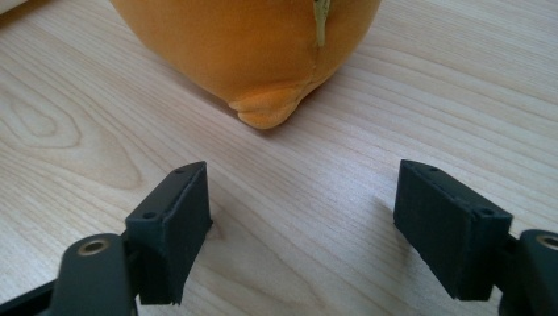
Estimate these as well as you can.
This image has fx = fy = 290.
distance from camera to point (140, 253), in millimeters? 61 millimeters
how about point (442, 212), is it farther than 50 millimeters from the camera Yep
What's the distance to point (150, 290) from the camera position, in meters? 0.064 meters
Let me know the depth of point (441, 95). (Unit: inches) 5.6 inches
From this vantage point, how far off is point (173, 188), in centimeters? 7.4 centimeters
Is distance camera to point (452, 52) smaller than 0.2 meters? Yep
